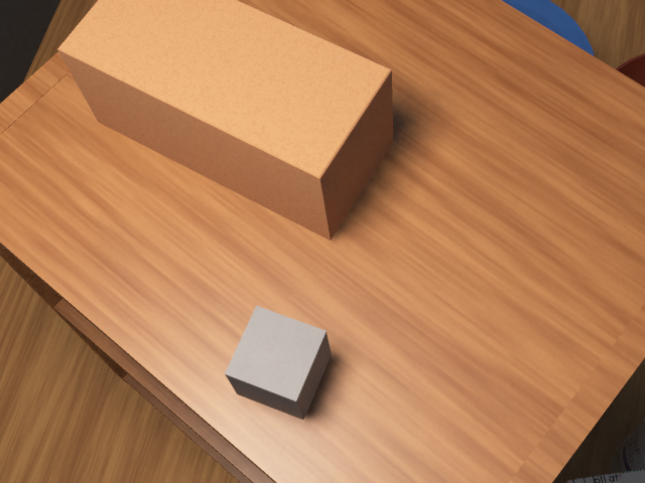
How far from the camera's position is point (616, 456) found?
2.836ft

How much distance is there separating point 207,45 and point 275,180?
0.08 meters

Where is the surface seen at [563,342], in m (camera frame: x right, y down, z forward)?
(0.130, 0.054, 0.505)

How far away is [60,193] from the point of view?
0.57 metres

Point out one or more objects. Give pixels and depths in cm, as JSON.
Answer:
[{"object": "block", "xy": [279, 362], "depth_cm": 47.2}, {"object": "box", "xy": [238, 101], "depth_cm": 49.2}]

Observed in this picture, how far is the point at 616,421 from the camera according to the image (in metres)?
0.90

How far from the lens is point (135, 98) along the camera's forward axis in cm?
51.4

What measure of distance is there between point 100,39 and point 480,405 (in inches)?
11.10

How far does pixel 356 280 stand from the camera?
20.82 inches

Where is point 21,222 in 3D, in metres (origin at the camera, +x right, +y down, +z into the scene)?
(-0.176, -0.011, 0.560)

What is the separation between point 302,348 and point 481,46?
0.770 feet

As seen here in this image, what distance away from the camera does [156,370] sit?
0.52 m

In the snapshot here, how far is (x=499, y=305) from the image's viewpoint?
51.6 cm

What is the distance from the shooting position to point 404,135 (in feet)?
1.85

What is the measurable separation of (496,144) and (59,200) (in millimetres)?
260
